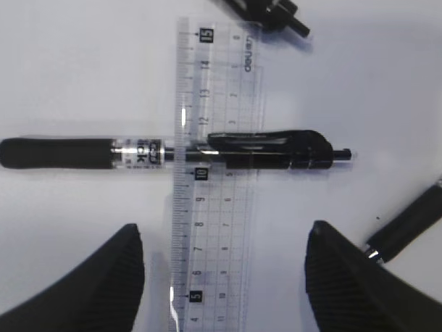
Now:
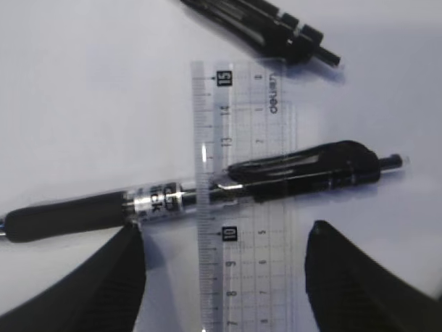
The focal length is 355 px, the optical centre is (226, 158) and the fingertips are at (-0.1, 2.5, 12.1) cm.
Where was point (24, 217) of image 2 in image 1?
[18, 146]
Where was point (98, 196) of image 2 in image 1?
[89, 140]
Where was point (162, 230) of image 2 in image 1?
[142, 177]
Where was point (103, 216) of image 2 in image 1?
[92, 157]
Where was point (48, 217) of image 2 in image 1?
[41, 149]
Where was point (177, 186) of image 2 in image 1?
[161, 143]
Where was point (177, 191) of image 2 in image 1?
[161, 147]
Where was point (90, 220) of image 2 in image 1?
[80, 159]
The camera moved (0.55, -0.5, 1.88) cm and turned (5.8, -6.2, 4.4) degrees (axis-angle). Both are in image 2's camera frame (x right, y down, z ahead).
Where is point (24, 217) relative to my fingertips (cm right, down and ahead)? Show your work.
Same point in image 1: (18, 146)
Lens distortion: small
With the camera's turn undone = (18, 146) rotated by (-5.8, 6.2, -4.4) degrees = (67, 195)
Shift in x = 67 - 24 = 43 px
Pixels from centre = 67 - 226 = -159 px
Depth = (focal length * move right - pixels from centre * move ahead) / shift = (355 * 0.55 - (-159) * 1.88) / 43 = (195.25 - (-298.92)) / 43 = 494.17 / 43 = 11.5 cm
Right of the camera = (x - centre x) * depth / focal length = (24 - 226) * 11.5 / 355 = -6.5 cm
Down from the camera = (y - centre y) * depth / focal length = (217 - 158) * 11.5 / 355 = 1.9 cm
From the fingertips = (right, down, depth) - fingertips = (-6.5, 1.9, 11.5) - (-0.1, 2.5, 12.1) = (-6.4, -0.6, -0.6) cm
Between the fingers? no
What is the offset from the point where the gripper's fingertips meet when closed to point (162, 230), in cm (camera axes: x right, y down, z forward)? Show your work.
Same point in image 1: (142, 177)
Lens distortion: small
With the camera's turn undone = (142, 177) rotated by (-5.8, 6.2, -4.4) degrees = (184, 218)
Shift in x = 184 - 162 = 22 px
Pixels from centre = 184 - 226 = -42 px
Depth = (focal length * move right - pixels from centre * move ahead) / shift = (355 * 0.55 - (-42) * 1.88) / 22 = (195.25 - (-78.96)) / 22 = 274.21 / 22 = 12.5 cm
Right of the camera = (x - centre x) * depth / focal length = (162 - 226) * 12.5 / 355 = -2.3 cm
Down from the camera = (y - centre y) * depth / focal length = (230 - 158) * 12.5 / 355 = 2.5 cm
From the fingertips = (right, down, depth) - fingertips = (-2.3, 2.5, 12.5) - (-0.1, 2.5, 12.1) = (-2.2, 0.0, 0.4) cm
Between the fingers? maybe
